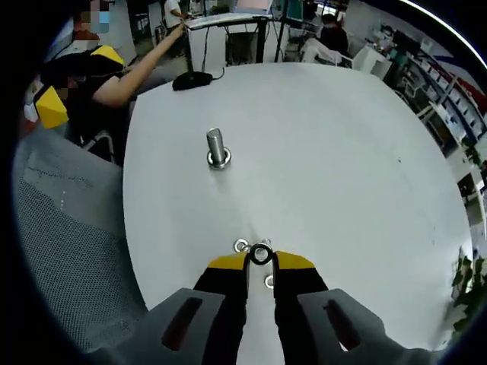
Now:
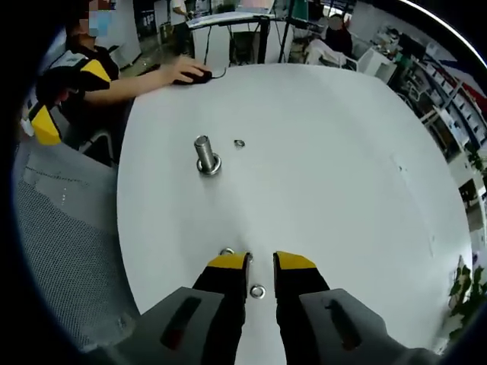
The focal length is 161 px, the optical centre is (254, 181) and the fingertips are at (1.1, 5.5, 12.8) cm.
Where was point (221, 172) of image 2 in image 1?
[230, 166]
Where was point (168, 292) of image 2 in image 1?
[169, 294]
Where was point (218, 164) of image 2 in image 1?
[228, 158]
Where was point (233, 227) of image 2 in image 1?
[241, 222]
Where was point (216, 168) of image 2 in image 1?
[226, 161]
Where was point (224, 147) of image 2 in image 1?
[231, 143]
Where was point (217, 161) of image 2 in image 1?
[227, 155]
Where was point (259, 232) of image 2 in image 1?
[265, 227]
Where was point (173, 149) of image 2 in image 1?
[180, 145]
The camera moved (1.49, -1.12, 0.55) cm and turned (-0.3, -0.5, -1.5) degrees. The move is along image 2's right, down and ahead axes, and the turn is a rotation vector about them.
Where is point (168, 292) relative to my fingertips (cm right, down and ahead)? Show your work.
Same point in image 1: (169, 294)
Lens distortion: too large to triangulate
Depth ≈ 15.6 cm
Right of the camera ≈ -11.6 cm
Down from the camera ≈ 15.0 cm
From the fingertips = (right, down, depth) - fingertips = (-11.6, 15.0, 15.6) - (1.1, 5.5, 12.8) = (-12.7, 9.5, 2.8) cm
Between the fingers? no
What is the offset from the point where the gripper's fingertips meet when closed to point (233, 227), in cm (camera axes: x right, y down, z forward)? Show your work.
Same point in image 1: (241, 222)
Lens distortion: too large to triangulate
Depth ≈ 20.5 cm
Right of the camera ≈ -2.8 cm
Down from the camera ≈ 6.0 cm
From the fingertips = (right, down, depth) - fingertips = (-2.8, 6.0, 20.5) - (1.1, 5.5, 12.8) = (-3.9, 0.5, 7.7) cm
Between the fingers? no
